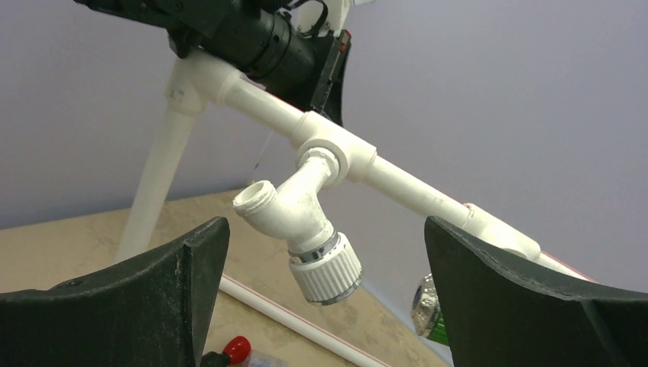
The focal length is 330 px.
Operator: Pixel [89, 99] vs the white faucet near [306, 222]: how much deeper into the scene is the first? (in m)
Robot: Approximately 0.323m.
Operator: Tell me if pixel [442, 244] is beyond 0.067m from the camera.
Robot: Yes.
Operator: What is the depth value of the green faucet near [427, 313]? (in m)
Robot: Approximately 0.185m.
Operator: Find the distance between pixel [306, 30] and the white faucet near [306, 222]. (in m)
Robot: Approximately 0.214m.
